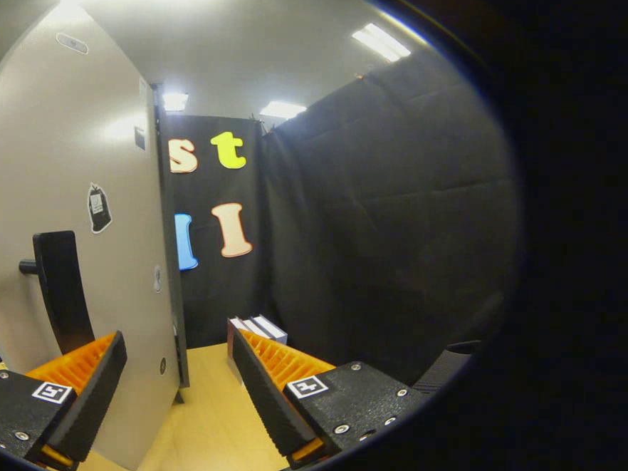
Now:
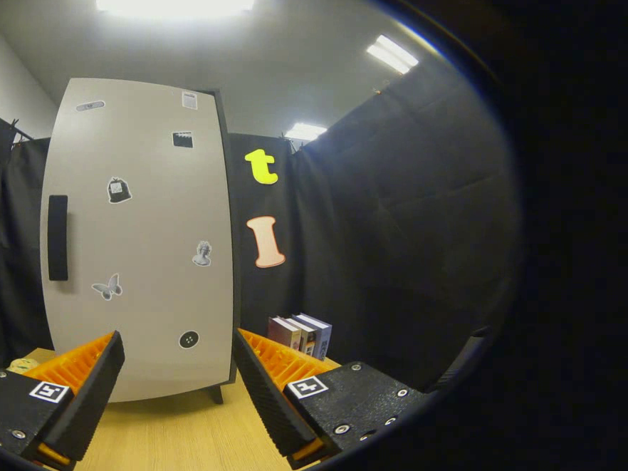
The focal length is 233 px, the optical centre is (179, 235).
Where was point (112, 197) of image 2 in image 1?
moved
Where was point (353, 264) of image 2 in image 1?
[326, 258]
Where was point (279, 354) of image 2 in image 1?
on the gripper
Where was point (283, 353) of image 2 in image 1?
on the gripper
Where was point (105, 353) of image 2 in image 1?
on the gripper
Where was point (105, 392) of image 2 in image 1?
on the gripper
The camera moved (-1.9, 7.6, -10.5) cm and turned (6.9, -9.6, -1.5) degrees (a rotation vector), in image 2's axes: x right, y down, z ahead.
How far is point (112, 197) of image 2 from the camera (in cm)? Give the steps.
Match in image 1: it moved, so can't triangulate
Depth by eye: about 28.4 cm
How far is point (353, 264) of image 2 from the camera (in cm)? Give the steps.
Match in image 1: (326, 258)
Lens distortion: too large to triangulate
Depth by eye: about 80.0 cm
